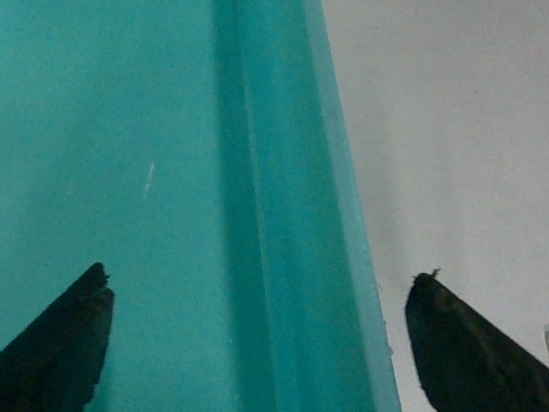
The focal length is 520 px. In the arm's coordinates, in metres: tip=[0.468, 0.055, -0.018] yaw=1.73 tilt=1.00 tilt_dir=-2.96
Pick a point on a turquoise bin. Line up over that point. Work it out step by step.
Turquoise bin: pixel (60, 66)
Going straight down, the gripper lands at: (247, 338)
Gap right in the image ≈ -0.077 m
Gap up in the image ≈ 0.108 m
Image right, in the arm's axes = (cos(yaw), sin(yaw)) = (cos(1.73), sin(1.73)) = (-0.159, 0.987)
Image up, in the arm's axes = (-sin(yaw), cos(yaw)) = (-0.987, -0.159)
Move = gap right × image right + gap up × image up = -0.077 × (-0.159, 0.987) + 0.108 × (-0.987, -0.159) = (-0.094, -0.093) m
Goal = tip + move = (0.468, 0.055) + (-0.094, -0.093) = (0.374, -0.038) m
Length of the move = √((-0.094)² + (-0.093)²) = 0.132 m
Lined up before moving (within 0.02 m)? 0.132 ≥ 0.02, so no
